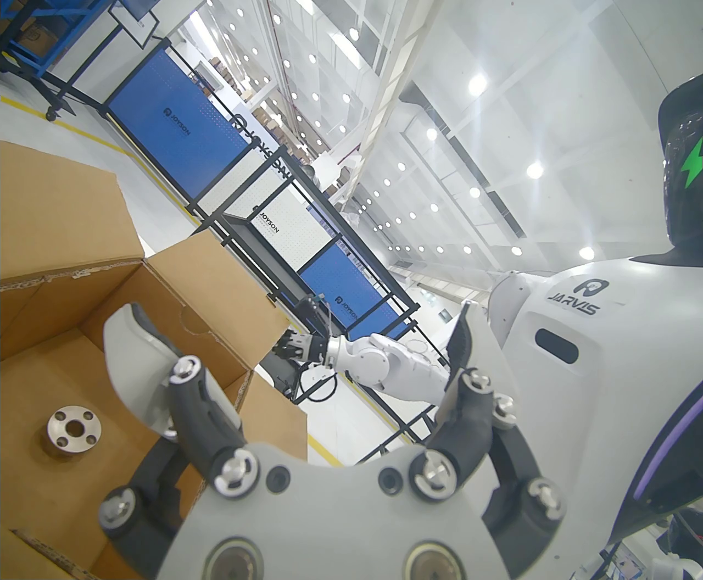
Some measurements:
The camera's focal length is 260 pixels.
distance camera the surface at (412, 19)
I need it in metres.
3.6 m.

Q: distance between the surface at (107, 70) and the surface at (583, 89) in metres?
5.6 m.

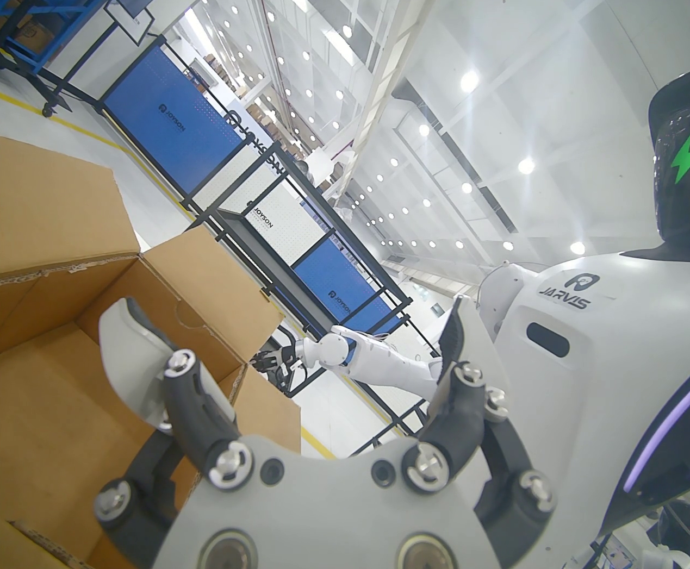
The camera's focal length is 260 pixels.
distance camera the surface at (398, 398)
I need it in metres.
3.5 m.

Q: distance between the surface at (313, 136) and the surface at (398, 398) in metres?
6.1 m.

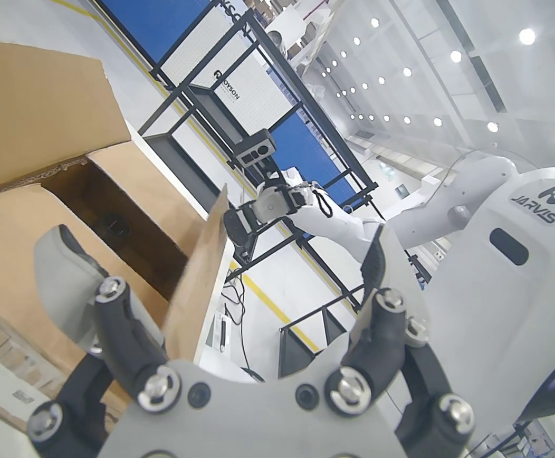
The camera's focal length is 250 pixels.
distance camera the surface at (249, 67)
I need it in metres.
2.6 m.

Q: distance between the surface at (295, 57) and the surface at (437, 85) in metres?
3.2 m.

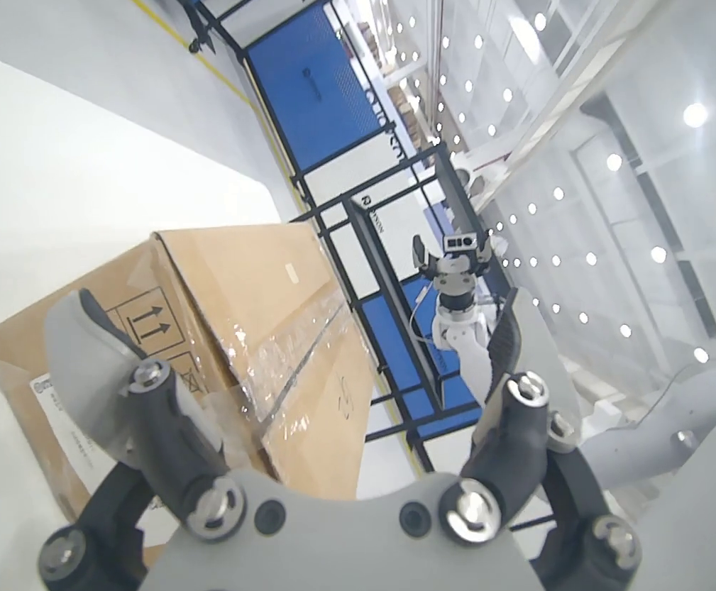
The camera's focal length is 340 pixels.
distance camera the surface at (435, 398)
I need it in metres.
1.1 m.

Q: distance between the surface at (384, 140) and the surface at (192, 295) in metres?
3.3 m.

